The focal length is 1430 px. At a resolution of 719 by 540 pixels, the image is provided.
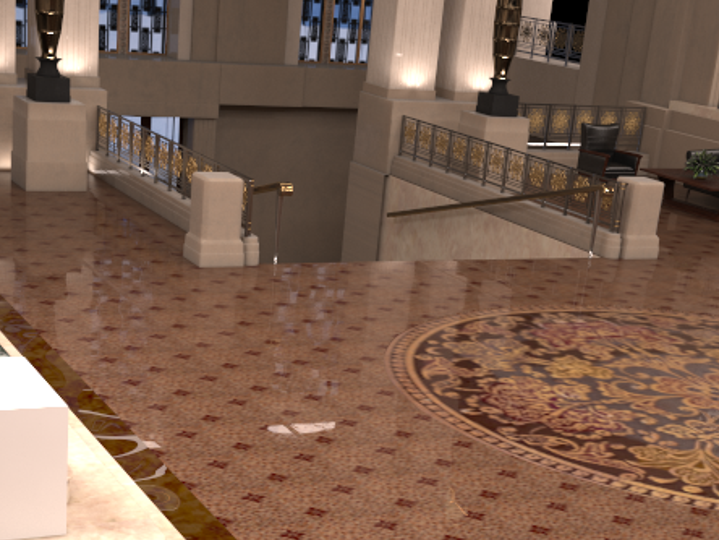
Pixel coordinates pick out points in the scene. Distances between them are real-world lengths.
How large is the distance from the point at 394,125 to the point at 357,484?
39.0 ft

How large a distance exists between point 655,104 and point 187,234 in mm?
10806

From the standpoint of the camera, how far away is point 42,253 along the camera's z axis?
13.4 m

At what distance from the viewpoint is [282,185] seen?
534 inches

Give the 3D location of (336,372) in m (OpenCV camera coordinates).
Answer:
(-0.17, 0.75, 10.52)

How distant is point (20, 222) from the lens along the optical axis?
47.9ft

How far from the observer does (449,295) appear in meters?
13.2

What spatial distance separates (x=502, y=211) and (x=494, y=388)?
709 centimetres

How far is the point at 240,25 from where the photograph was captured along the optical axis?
1020 inches

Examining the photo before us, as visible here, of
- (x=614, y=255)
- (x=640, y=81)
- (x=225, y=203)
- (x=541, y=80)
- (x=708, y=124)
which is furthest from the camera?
(x=541, y=80)

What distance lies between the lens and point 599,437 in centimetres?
964

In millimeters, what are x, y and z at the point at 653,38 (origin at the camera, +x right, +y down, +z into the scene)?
(4406, -3403, 22461)

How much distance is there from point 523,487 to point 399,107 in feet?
38.5

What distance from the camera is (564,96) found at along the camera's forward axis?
24.9 m

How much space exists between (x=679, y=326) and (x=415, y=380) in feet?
11.3

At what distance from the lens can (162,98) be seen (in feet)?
82.7

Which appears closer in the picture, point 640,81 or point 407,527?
point 407,527

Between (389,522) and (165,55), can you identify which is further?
(165,55)

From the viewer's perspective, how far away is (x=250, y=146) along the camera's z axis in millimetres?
26851

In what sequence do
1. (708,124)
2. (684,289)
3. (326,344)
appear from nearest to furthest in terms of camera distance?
(326,344) → (684,289) → (708,124)

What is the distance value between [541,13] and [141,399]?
18294mm

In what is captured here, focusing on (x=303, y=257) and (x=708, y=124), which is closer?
(x=708, y=124)

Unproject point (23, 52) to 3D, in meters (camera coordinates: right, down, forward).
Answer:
(-5.55, -3.52, 24.30)
